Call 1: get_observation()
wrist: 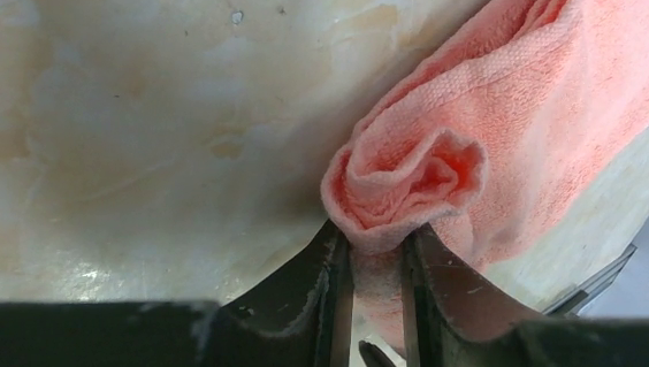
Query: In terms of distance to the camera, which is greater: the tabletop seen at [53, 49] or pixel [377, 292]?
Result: Pixel [377, 292].
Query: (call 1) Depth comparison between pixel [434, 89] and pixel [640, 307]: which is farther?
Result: Pixel [640, 307].
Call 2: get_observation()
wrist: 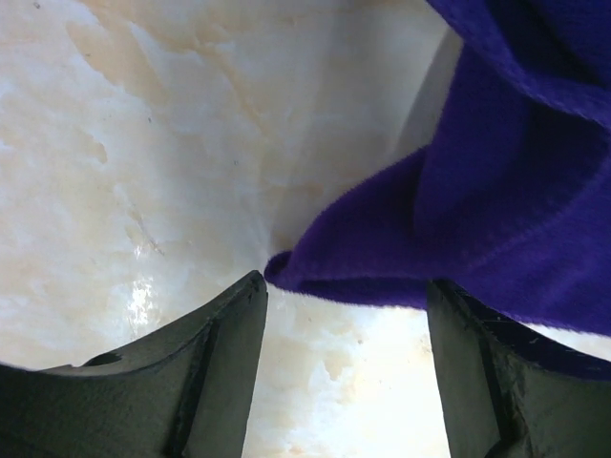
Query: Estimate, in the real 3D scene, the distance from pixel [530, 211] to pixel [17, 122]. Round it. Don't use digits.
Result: Fifteen centimetres.
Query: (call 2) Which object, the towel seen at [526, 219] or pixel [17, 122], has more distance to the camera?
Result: Pixel [17, 122].
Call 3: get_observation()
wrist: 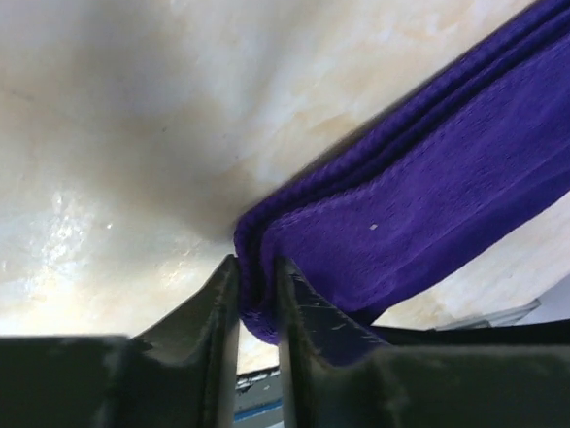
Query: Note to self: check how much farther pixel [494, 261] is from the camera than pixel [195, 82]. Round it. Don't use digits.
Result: Twenty-seven centimetres.
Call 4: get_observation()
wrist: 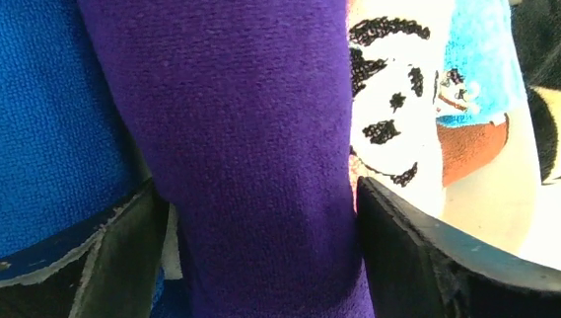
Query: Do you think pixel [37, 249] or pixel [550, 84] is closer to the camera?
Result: Pixel [37, 249].
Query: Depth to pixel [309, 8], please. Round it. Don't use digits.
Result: Ten centimetres.
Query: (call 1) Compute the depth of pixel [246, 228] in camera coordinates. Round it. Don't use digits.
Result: Thirteen centimetres.
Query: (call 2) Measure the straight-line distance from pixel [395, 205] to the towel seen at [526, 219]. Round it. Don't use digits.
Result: Four centimetres.
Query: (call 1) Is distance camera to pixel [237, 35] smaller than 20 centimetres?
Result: Yes.
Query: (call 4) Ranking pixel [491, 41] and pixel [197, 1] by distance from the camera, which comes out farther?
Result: Pixel [491, 41].
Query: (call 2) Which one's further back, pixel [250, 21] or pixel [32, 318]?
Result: Pixel [32, 318].
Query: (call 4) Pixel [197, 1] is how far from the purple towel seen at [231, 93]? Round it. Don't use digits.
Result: Two centimetres.
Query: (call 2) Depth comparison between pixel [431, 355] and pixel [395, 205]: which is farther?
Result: Pixel [431, 355].
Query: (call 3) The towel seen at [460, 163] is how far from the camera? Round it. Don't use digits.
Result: Seventeen centimetres.
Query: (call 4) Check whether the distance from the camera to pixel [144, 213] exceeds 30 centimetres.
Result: No.
